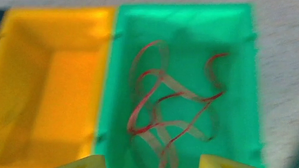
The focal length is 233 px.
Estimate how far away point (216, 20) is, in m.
0.206
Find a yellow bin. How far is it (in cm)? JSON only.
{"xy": [47, 90], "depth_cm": 28.5}
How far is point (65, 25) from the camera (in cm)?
24.0
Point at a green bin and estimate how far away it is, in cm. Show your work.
Position in the image: (243, 53)
Endpoints: (101, 112), (258, 111)
Size in the image = √((258 − 101)² + (112 − 111)²) = 157 px
Actual size ≈ 11.7 cm
Distance from the camera = focal length × actual size / size in the image = 233 × 11.7 / 157 = 17.4 cm
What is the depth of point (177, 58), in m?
0.271
